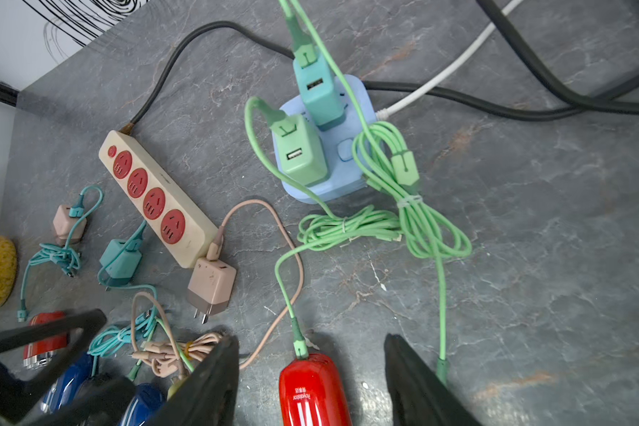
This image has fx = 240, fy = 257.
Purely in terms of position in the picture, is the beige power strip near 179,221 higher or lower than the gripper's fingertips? higher
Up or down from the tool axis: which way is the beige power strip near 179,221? down
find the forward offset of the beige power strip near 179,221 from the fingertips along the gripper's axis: approx. 173 millimeters
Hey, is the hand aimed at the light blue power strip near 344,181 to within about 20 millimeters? no
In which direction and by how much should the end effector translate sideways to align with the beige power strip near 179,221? left by 150 millimeters
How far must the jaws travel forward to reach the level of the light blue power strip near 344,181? approx. 133 millimeters
